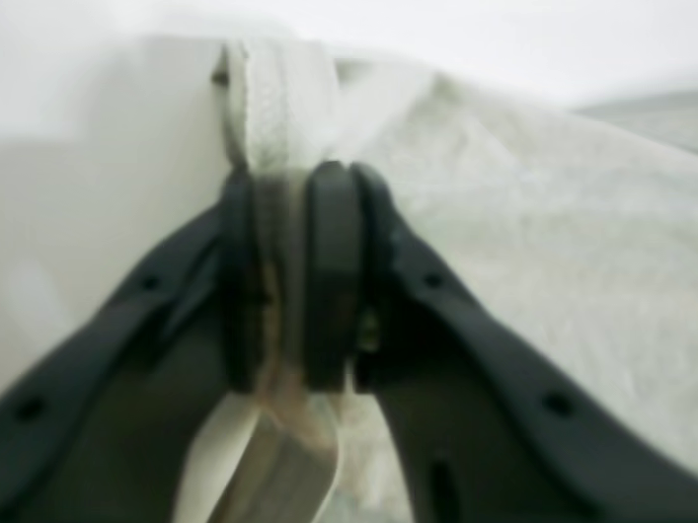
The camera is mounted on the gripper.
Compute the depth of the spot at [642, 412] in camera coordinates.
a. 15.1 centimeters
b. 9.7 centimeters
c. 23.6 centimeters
a. 15.1 centimeters
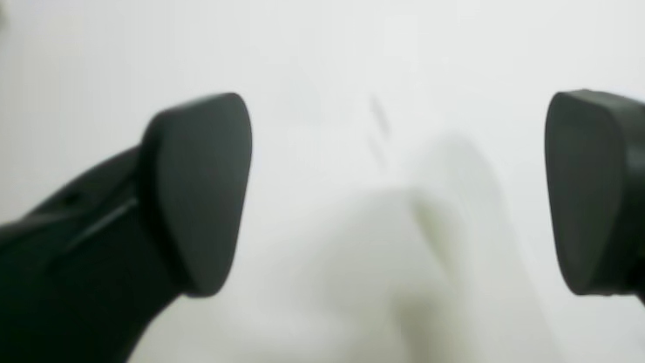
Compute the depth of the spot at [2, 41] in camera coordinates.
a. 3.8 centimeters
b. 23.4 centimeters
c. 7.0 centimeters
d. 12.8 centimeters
b. 23.4 centimeters
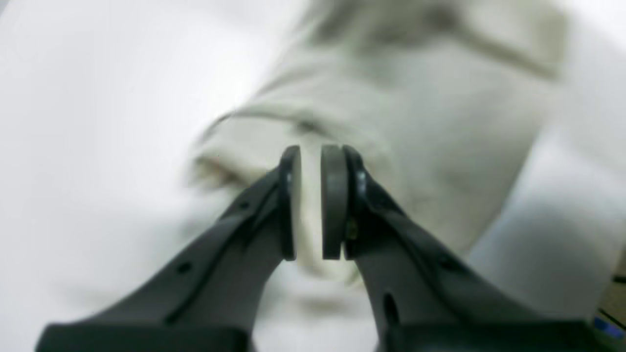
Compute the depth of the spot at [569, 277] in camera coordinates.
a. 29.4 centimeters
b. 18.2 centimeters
b. 18.2 centimeters
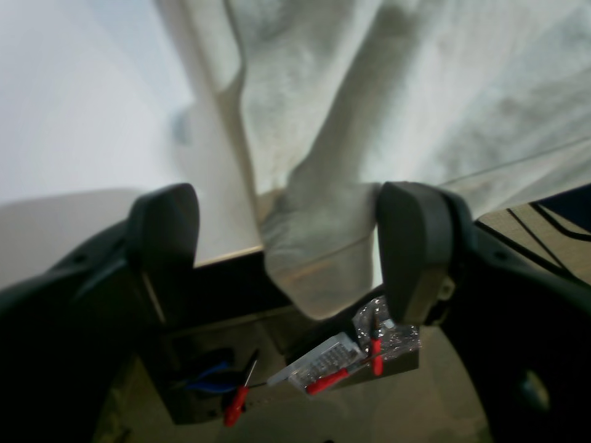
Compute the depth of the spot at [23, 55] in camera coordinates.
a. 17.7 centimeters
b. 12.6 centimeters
b. 12.6 centimeters
